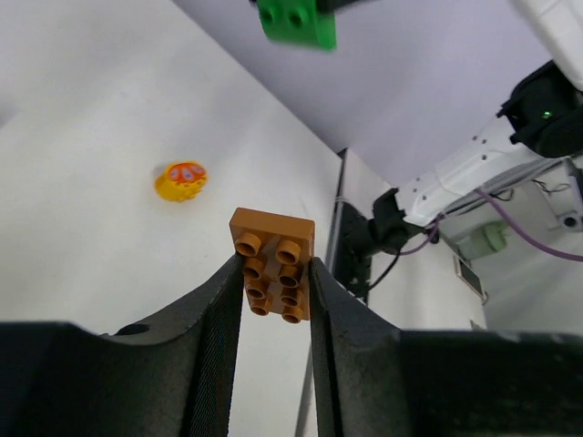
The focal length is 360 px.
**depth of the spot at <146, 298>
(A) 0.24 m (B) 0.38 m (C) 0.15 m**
B

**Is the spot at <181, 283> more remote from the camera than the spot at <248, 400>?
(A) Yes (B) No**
A

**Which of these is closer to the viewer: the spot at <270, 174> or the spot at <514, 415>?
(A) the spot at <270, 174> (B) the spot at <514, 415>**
B

